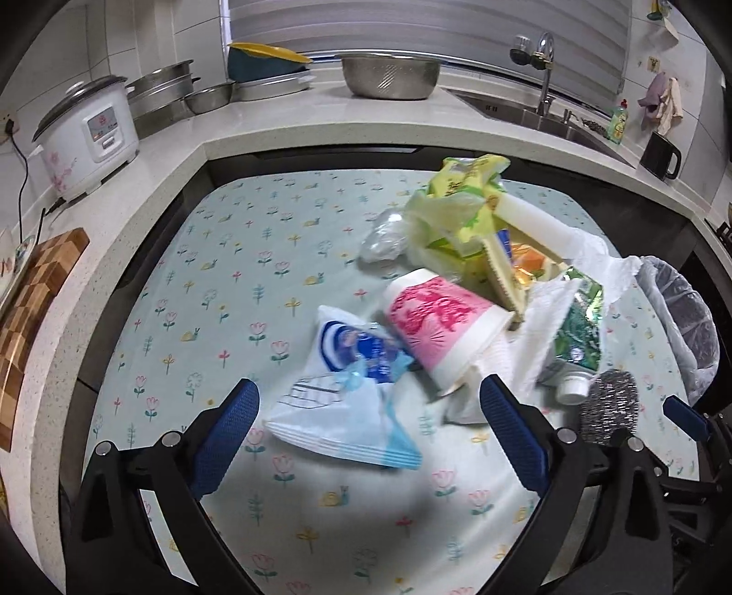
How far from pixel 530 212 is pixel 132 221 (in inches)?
18.34

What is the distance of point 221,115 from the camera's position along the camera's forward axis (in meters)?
0.538

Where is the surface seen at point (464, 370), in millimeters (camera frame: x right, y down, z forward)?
(62, 46, 167)

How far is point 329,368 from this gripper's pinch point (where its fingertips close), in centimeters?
3.7

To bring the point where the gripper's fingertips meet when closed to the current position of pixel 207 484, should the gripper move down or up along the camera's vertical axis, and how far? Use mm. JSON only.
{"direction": "down", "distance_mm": 21}

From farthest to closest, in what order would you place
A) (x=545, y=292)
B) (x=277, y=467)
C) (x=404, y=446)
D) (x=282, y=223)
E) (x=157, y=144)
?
(x=157, y=144), (x=282, y=223), (x=545, y=292), (x=277, y=467), (x=404, y=446)

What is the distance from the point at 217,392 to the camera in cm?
19.6

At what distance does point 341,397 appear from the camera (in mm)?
139

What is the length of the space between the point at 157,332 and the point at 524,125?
1.164 metres

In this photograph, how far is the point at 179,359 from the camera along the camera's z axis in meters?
0.214

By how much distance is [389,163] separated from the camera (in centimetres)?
45.4

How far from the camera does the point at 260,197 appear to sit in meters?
0.383

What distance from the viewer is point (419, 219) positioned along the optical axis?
0.787ft

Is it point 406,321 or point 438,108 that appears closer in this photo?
point 406,321

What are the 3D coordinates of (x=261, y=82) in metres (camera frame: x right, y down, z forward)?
(-0.287, -0.587, 0.567)

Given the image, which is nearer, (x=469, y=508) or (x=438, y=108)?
(x=469, y=508)

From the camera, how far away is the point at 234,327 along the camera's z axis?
0.237 meters

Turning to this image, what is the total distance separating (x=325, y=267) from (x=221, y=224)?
7.27 inches

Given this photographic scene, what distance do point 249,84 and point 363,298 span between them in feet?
2.459

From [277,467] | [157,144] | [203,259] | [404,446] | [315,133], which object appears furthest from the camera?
[157,144]

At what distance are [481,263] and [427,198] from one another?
0.090m

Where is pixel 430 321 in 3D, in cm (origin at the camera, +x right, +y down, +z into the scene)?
(4.4, 1.6, 18.8)

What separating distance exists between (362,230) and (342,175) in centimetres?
15.2

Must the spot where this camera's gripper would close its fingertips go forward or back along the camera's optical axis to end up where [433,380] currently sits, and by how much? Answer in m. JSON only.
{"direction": "forward", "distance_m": 0.053}

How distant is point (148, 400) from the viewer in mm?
185

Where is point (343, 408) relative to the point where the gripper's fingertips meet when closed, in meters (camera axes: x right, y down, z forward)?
(-0.012, 0.022, 0.005)
